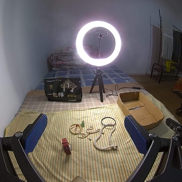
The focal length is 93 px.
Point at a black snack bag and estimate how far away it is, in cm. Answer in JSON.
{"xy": [63, 91], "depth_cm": 54.6}
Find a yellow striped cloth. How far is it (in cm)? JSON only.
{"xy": [84, 159], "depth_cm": 25.4}
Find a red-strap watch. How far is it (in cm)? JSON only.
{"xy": [66, 146], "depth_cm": 25.8}
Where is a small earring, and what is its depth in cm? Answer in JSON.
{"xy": [89, 138], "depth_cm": 33.1}
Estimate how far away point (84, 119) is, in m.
0.430
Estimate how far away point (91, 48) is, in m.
1.157
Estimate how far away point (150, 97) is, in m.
0.543
